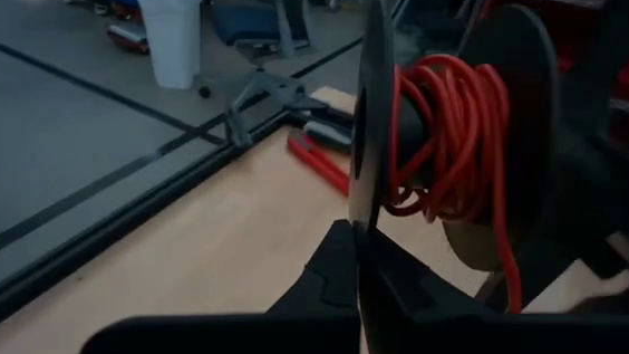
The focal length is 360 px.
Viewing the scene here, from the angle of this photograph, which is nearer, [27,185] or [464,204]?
[464,204]

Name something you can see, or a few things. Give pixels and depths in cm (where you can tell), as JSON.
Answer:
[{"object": "grey floor", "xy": [45, 131], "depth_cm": 184.8}, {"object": "pale wooden desk", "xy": [224, 252], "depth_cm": 37.3}, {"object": "black spool", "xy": [371, 120]}, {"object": "white cylindrical bin", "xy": [173, 25], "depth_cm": 212.3}, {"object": "wheeled office chair", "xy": [264, 36], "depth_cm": 187.3}, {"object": "dark round spool", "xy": [521, 142], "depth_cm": 9.4}]

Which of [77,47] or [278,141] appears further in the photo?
[77,47]

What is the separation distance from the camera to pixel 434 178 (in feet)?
0.346

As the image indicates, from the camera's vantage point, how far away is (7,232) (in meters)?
1.334

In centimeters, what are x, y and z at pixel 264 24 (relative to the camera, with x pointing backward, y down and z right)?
(-191.4, -80.7, -26.1)

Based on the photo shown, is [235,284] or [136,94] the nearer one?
[235,284]

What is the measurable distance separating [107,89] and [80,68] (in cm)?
39.1

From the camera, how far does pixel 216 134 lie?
1.994m

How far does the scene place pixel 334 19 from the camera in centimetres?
422.6

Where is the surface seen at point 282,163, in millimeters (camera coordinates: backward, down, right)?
(-509, -19, -44)

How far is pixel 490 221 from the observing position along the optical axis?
0.102m

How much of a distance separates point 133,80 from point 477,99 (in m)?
2.669

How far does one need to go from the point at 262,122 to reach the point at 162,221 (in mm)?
226

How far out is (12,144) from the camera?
5.698 ft

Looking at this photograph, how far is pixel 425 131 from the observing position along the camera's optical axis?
105mm

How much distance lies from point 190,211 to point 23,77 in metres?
2.549

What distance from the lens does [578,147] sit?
0.422 ft
